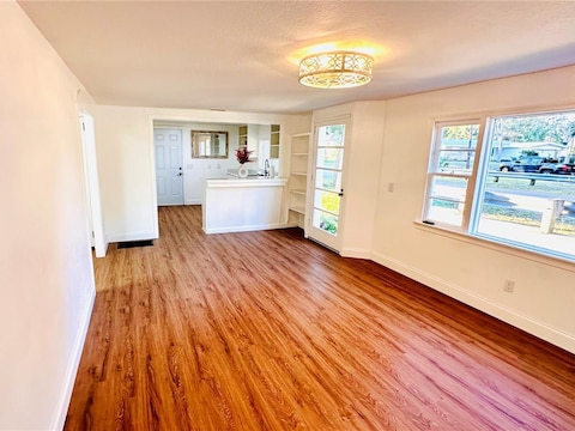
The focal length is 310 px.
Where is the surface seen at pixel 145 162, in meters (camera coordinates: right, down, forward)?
(-2.26, -0.84, 4.73)

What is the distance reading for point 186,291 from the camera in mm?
3292

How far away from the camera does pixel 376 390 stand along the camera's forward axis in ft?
6.96

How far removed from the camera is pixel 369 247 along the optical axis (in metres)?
4.62

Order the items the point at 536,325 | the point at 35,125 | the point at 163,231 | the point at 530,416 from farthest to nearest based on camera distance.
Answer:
the point at 163,231 > the point at 536,325 > the point at 530,416 > the point at 35,125

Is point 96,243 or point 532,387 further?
point 96,243

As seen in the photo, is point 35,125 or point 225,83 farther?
point 225,83

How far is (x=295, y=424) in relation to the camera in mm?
1795

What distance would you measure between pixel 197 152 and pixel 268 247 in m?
4.16

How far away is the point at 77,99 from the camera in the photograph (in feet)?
8.47

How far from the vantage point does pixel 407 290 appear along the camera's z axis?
3.70 metres

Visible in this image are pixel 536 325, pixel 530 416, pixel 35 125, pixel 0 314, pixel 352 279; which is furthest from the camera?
pixel 352 279

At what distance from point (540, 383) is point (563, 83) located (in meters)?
2.20

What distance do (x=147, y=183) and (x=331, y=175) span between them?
2.90 m

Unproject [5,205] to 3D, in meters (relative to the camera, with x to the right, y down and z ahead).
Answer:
(-1.09, -0.04, 1.09)

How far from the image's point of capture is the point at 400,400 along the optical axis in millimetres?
2065

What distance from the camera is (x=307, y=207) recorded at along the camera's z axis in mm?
5521

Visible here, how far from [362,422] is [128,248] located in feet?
13.1

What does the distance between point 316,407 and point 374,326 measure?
1.13 m

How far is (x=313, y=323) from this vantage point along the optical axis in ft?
9.37

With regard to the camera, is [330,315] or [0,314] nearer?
[0,314]

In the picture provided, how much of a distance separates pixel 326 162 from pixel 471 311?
2758 mm

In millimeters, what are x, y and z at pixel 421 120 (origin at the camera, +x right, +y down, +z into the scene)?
(1489, -1087, 3812)
